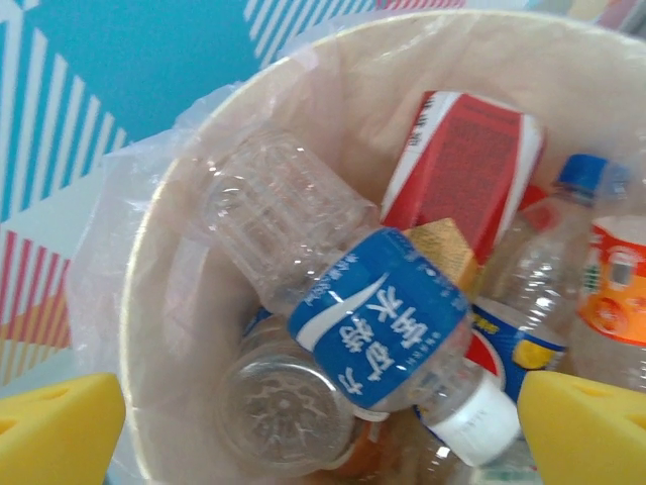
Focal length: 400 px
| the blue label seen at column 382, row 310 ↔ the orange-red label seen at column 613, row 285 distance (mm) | 98 |
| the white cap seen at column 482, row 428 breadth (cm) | 2.9 |
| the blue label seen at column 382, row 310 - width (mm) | 56 |
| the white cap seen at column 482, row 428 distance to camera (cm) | 14.2 |
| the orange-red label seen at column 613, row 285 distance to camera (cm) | 15.7 |
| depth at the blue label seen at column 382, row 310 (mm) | 139 |
